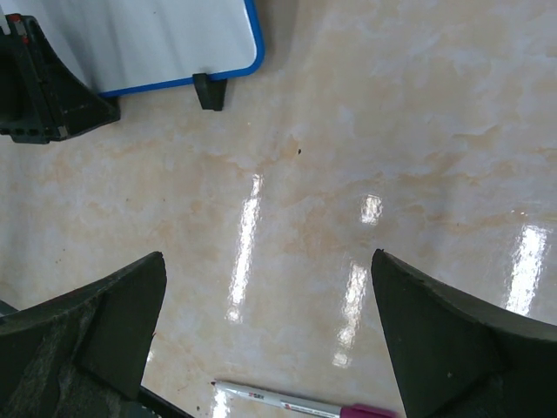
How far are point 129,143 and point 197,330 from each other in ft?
0.70

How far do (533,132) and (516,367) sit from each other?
209mm

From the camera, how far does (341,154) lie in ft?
0.88

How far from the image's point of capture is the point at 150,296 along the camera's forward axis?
0.13 meters

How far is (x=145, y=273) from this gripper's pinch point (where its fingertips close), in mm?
51

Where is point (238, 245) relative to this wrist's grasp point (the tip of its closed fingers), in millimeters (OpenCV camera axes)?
(-33, 10, 165)

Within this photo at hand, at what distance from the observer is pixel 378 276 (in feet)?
0.46

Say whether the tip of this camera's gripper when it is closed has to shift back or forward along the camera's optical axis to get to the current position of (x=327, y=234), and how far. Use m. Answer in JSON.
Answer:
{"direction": "forward", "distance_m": 0.127}

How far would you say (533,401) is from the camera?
0.197 ft

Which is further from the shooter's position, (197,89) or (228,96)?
(228,96)

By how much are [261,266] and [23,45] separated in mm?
260

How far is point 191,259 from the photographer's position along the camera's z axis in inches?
13.30

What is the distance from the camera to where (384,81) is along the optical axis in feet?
0.83

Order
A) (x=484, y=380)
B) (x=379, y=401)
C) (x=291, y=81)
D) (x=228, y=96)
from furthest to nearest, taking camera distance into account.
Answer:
1. (x=228, y=96)
2. (x=291, y=81)
3. (x=379, y=401)
4. (x=484, y=380)

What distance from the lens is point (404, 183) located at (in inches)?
9.81

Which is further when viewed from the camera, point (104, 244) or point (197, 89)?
point (104, 244)

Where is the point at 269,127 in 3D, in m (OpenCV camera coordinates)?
(-0.008, -0.073, 0.297)

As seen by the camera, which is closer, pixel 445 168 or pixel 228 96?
pixel 445 168

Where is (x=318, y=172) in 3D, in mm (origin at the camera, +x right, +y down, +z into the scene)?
(32, -32, 278)

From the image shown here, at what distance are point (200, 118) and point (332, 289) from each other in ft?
0.66

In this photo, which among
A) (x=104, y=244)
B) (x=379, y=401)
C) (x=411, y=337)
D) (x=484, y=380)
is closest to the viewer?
(x=484, y=380)

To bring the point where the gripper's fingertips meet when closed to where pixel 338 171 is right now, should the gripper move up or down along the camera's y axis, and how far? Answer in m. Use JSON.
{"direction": "up", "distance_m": 0.052}

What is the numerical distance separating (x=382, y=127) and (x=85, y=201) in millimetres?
350

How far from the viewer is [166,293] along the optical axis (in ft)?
1.16

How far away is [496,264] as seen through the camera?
0.22m

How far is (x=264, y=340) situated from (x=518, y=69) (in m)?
0.28

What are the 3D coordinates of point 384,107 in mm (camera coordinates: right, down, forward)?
(79, -78, 254)
